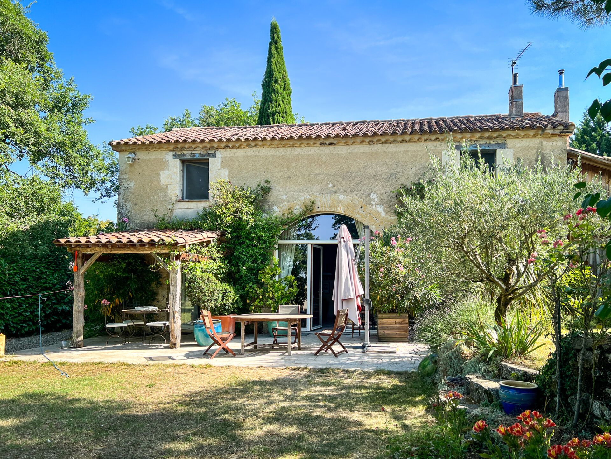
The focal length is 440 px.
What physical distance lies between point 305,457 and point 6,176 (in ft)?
50.2

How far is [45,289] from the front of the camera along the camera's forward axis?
11.5 meters

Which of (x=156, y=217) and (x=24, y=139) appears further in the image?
(x=24, y=139)

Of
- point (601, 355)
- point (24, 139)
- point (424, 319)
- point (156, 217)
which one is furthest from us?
point (24, 139)

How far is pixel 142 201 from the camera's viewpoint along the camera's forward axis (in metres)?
12.3

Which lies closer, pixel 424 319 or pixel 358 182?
pixel 424 319

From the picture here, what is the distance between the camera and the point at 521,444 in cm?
246

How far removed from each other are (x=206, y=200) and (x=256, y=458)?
30.0 ft

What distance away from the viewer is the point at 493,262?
5.65m

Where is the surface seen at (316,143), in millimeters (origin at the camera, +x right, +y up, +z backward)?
(284, 2289, -11617)

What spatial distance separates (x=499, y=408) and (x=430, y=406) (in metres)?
0.99

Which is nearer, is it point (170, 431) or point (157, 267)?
point (170, 431)

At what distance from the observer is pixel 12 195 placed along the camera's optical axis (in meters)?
14.4

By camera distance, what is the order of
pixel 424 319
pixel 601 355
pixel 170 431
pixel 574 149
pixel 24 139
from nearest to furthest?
pixel 601 355 → pixel 170 431 → pixel 424 319 → pixel 574 149 → pixel 24 139

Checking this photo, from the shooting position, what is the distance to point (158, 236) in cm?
895

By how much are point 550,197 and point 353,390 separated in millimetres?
3310

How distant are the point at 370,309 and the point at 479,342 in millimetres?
5865

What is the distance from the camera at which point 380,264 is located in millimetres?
9656

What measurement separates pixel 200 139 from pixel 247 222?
2.70 meters

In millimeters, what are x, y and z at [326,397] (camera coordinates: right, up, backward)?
(253, -2012, -5207)

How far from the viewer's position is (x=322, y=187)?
37.9ft

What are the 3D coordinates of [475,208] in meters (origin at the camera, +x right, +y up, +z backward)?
(2.06, 0.25, -5.27)

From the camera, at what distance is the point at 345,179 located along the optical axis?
1144 cm
